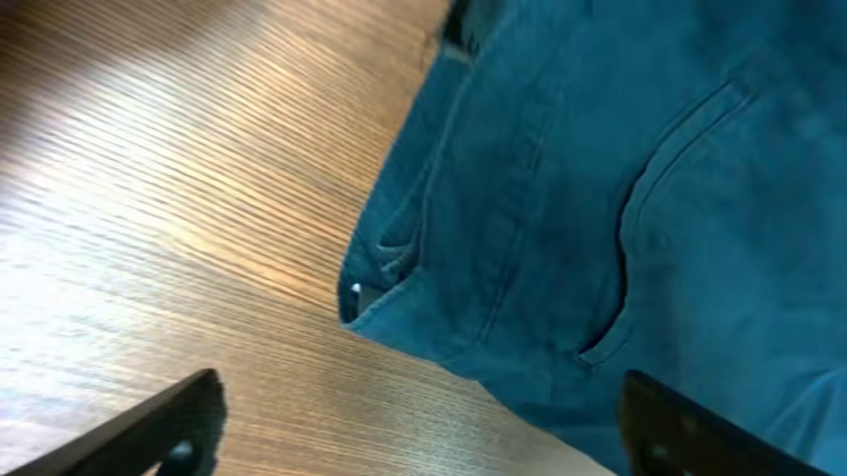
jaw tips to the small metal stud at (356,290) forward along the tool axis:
0.089 m
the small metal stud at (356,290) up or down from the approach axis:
down
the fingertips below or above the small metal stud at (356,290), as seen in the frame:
below
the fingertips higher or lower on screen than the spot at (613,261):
lower
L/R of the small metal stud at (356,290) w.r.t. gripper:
left
